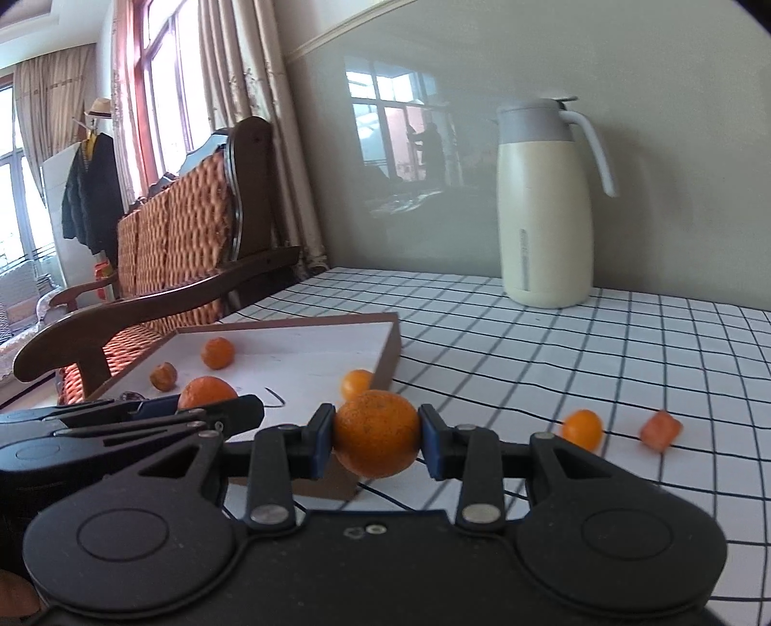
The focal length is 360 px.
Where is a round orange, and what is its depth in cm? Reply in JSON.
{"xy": [376, 429], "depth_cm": 11.7}
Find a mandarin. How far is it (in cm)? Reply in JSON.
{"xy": [218, 353], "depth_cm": 41.9}
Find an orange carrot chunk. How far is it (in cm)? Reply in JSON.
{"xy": [662, 429], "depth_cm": 18.2}
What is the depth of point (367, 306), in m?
0.556
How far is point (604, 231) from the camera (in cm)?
45.7
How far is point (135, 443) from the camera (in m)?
0.095
